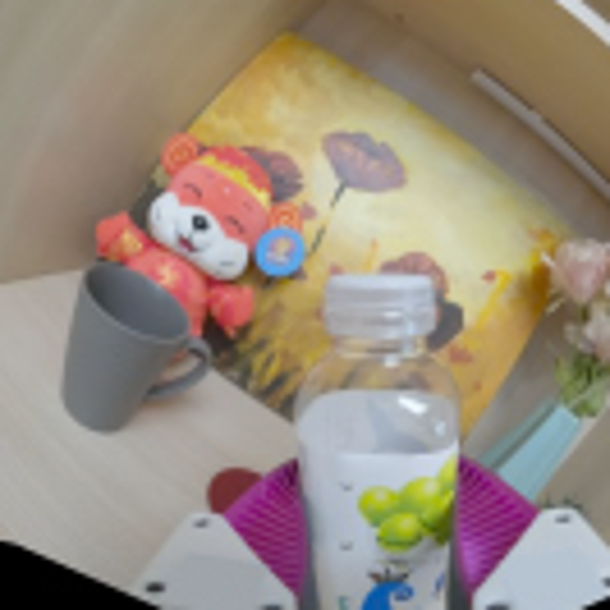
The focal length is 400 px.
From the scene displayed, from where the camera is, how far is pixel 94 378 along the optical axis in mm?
238

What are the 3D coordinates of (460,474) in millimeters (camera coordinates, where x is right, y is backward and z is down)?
(52, -123, 60)

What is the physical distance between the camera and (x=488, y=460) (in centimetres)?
42.6

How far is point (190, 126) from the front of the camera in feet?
1.506

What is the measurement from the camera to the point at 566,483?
490mm

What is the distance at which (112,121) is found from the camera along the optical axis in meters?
0.328

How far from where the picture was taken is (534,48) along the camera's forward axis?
30.5 cm

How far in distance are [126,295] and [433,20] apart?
0.463 metres

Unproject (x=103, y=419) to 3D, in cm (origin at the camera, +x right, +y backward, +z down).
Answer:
(-15.2, -25.9, 8.3)

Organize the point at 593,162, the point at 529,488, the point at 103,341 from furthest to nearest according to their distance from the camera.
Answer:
the point at 593,162 → the point at 529,488 → the point at 103,341

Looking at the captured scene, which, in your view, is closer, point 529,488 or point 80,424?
point 80,424

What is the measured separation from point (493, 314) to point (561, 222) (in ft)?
0.534

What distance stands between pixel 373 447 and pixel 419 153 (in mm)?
424

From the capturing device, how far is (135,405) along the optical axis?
27.2cm

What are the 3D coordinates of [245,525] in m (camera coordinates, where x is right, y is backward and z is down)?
(-0.020, -0.102, 0.063)

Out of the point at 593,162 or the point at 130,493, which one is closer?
the point at 130,493

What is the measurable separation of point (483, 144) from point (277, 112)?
0.906 ft

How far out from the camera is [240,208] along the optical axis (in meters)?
0.367

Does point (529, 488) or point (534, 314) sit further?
point (534, 314)

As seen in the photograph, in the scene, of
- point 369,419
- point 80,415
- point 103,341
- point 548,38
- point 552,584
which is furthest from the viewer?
point 548,38

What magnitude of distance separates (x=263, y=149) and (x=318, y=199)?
0.093m

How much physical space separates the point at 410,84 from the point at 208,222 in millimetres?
342

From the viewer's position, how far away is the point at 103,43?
0.240 m
